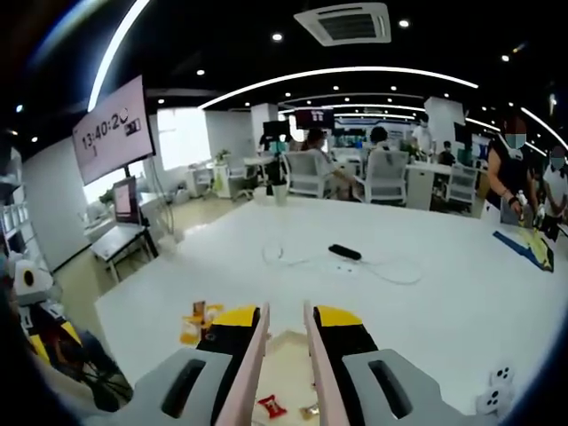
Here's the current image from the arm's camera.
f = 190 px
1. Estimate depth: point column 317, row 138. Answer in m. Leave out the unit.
1.94
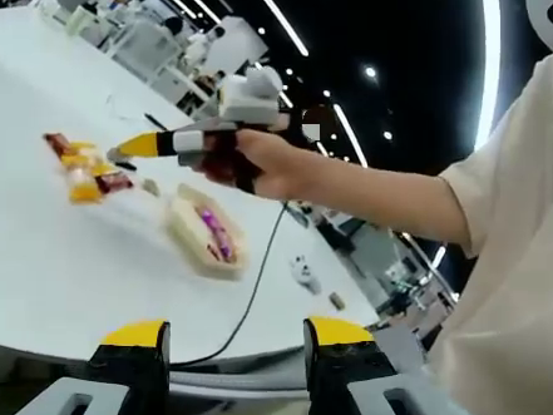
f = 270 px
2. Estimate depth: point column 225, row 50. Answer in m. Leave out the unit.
4.73
